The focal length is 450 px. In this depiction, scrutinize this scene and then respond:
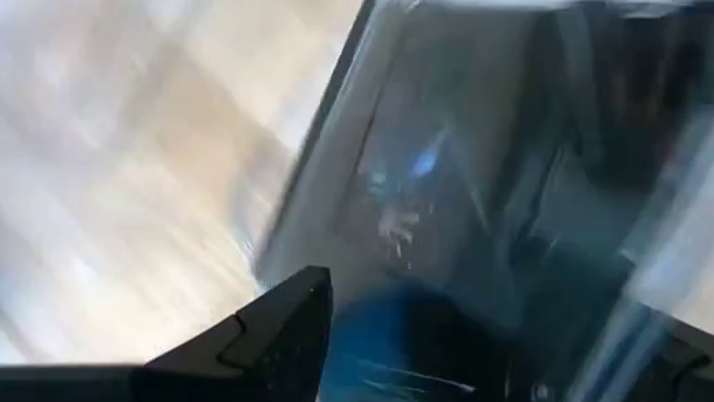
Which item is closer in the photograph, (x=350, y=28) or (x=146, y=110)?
(x=350, y=28)

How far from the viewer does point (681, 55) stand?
144mm

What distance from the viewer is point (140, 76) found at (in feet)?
0.740

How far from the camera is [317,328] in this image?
90 mm

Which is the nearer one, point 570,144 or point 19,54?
point 570,144

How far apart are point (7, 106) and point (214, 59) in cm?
13.5

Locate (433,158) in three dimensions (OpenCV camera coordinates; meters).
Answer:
(0.031, -0.017, 0.177)

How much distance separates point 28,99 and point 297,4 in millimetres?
165

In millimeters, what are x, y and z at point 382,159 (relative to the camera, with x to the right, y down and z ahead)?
(11, -17, 185)

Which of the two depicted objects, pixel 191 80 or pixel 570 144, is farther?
pixel 191 80

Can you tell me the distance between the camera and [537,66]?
0.524ft

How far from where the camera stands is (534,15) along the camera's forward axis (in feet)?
0.523

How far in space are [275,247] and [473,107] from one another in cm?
10.7

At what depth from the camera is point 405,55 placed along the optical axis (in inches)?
7.05

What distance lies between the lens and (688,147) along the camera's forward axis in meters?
0.146

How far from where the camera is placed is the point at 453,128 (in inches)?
6.81

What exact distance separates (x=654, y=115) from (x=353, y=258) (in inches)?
4.93

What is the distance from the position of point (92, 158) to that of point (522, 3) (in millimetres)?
220

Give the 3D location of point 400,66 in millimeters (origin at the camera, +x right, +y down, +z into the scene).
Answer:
(18, -55, 180)

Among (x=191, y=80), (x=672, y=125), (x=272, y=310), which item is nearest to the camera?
(x=272, y=310)

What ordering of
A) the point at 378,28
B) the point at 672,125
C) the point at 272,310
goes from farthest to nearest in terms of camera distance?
the point at 378,28, the point at 672,125, the point at 272,310

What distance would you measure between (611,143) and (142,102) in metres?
0.212

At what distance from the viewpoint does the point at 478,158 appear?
0.169 m
